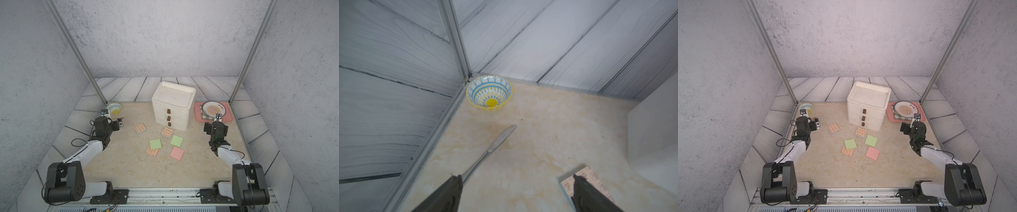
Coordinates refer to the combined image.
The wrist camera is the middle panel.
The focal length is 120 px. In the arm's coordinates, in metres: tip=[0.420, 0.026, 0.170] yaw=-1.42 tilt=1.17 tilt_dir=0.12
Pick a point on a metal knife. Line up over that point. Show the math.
Metal knife: at (498, 139)
Spot straight below the gripper: (505, 200)
Offset right in the image: about -0.020 m
Offset up in the image: about 0.112 m
Image right, in the arm's axes = (cos(yaw), sin(yaw)) = (cos(-1.42), sin(-1.42)) = (0.150, -0.989)
Image up, in the arm's axes = (-sin(yaw), cos(yaw)) = (0.989, 0.150)
Move = offset right * image right + offset up * image up = -0.020 * (0.150, -0.989) + 0.112 * (0.989, 0.150) = (0.108, 0.037) m
Target = tip + move = (0.420, 0.026) + (0.108, 0.037) = (0.528, 0.063) m
Length of the move = sqrt(0.108^2 + 0.037^2) = 0.114 m
Lined up before moving (within 0.02 m)? 0.114 >= 0.02, so no
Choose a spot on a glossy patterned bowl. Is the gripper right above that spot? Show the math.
Glossy patterned bowl: at (489, 93)
Spot straight below the gripper: (505, 200)
Offset right in the image: about -0.058 m
Offset up in the image: about 0.255 m
Image right, in the arm's axes = (cos(yaw), sin(yaw)) = (cos(-1.42), sin(-1.42)) = (0.150, -0.989)
Image up, in the arm's axes = (-sin(yaw), cos(yaw)) = (0.989, 0.150)
Move = offset right * image right + offset up * image up = -0.058 * (0.150, -0.989) + 0.255 * (0.989, 0.150) = (0.243, 0.096) m
Target = tip + move = (0.420, 0.026) + (0.243, 0.096) = (0.663, 0.122) m
Length of the move = sqrt(0.243^2 + 0.096^2) = 0.261 m
Lined up (within 0.02 m)? 0.261 >= 0.02, so no
